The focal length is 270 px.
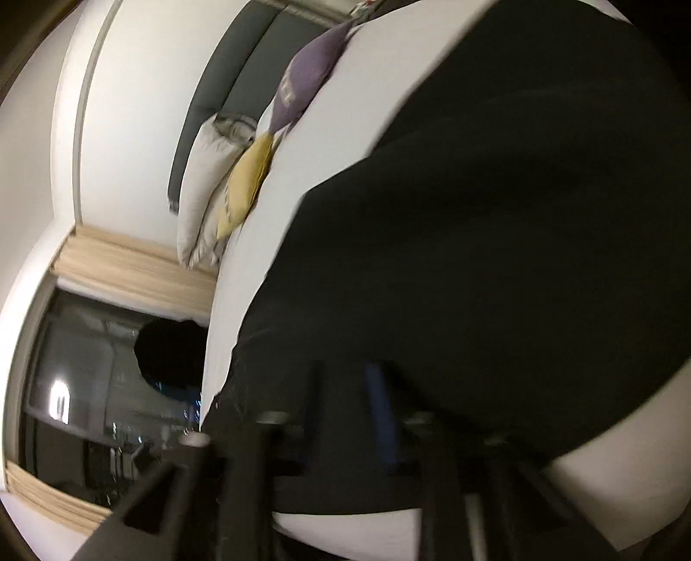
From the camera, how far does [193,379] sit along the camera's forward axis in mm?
1884

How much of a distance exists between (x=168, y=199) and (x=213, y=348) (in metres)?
2.010

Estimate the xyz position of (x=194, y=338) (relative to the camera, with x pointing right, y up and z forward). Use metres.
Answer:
(-1.298, -0.349, 1.957)

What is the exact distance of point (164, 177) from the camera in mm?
1900

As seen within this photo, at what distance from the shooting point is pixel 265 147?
38.76 inches

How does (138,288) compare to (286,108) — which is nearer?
(286,108)

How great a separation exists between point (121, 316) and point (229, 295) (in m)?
2.386

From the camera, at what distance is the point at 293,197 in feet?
1.329

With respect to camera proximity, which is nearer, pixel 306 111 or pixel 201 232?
pixel 306 111

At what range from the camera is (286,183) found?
20.00 inches

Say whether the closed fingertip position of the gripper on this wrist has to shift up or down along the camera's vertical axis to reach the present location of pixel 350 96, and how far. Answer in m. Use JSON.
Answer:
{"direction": "up", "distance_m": 0.350}

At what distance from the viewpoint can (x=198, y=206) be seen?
153.9cm

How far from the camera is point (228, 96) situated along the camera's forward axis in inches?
55.66

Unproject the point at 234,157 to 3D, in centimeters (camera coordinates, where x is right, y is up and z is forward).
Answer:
(-70.1, 86.0, 136.9)

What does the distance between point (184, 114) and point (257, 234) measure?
197.6 cm

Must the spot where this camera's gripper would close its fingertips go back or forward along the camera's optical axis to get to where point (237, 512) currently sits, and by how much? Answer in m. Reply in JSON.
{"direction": "back", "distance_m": 0.089}

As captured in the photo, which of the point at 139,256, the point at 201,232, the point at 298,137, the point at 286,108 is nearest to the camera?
the point at 298,137

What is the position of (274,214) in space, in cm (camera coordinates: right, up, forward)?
(-15.2, 16.8, 51.0)

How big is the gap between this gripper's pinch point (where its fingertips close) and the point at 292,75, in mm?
963

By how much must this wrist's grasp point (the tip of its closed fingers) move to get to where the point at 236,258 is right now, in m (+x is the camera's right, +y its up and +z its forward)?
(-0.444, 0.187, 0.852)

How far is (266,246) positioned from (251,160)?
0.729 m

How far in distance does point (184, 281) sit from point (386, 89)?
288.3cm

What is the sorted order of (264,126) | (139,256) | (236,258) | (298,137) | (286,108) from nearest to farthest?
(298,137) < (286,108) < (236,258) < (264,126) < (139,256)

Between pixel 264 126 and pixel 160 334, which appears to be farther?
pixel 160 334

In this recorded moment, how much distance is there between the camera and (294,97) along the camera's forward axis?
0.691 meters

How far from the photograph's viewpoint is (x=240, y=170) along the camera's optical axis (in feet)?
3.236

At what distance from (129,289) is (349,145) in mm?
2824
